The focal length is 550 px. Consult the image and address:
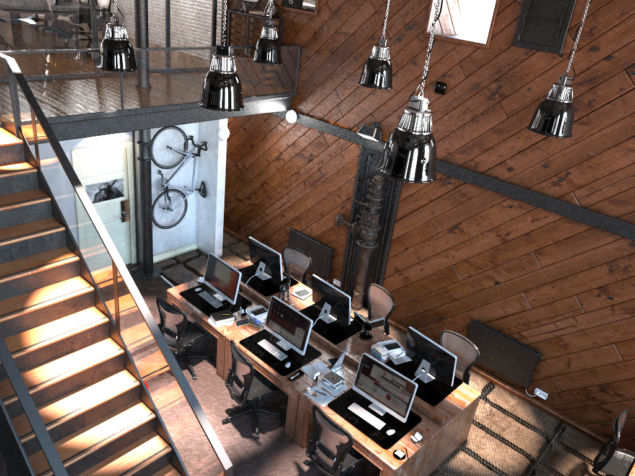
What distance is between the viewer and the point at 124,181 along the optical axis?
909 centimetres

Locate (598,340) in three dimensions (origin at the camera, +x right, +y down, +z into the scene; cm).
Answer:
(350, 128, 685)

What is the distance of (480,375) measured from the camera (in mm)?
8082

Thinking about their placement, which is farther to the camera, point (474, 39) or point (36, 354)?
point (474, 39)

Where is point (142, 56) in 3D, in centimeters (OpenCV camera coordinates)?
(-219, -226, 686)

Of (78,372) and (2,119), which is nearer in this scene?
(78,372)

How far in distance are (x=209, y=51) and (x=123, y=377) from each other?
4544 mm

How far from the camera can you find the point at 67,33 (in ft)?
25.9

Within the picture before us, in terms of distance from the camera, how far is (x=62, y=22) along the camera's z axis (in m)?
7.80

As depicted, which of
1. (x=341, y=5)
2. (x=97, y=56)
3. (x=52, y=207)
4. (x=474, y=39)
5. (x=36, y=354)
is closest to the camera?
(x=36, y=354)

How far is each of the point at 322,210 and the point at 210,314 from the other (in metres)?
2.99

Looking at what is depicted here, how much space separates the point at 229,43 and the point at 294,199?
9.53 ft

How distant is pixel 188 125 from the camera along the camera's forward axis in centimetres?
943

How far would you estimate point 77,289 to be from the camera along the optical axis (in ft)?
17.6

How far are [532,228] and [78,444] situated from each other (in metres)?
5.67

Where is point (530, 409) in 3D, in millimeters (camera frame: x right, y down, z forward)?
(2929, 2358, 7562)

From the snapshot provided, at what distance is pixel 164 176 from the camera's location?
9.46 m

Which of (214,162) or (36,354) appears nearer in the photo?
(36,354)

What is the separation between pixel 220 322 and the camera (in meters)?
7.27

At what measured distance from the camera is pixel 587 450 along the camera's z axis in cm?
698

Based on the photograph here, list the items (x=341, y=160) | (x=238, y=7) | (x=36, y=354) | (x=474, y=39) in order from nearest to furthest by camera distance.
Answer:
1. (x=36, y=354)
2. (x=474, y=39)
3. (x=341, y=160)
4. (x=238, y=7)

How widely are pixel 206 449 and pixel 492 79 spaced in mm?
5396

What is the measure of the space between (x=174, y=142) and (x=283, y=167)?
75.5 inches
